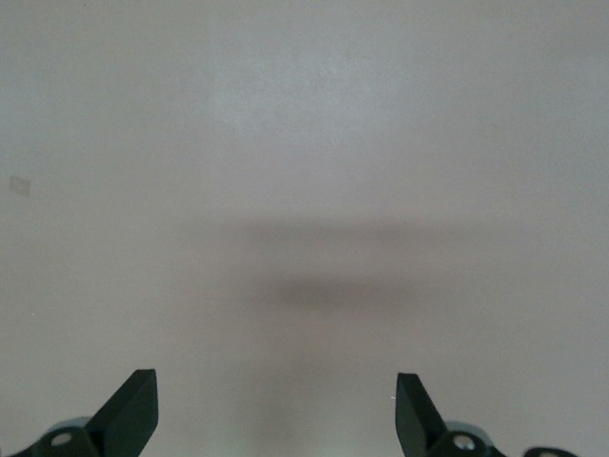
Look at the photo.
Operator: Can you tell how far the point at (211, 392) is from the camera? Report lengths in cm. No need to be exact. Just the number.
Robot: 62
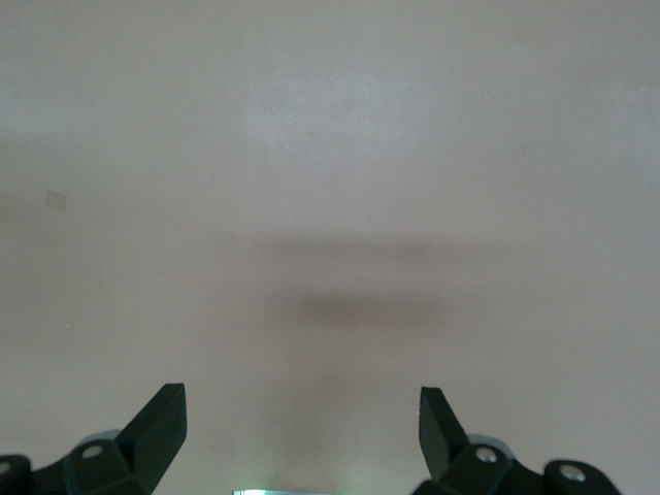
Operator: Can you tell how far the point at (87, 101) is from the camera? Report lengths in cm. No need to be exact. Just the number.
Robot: 54
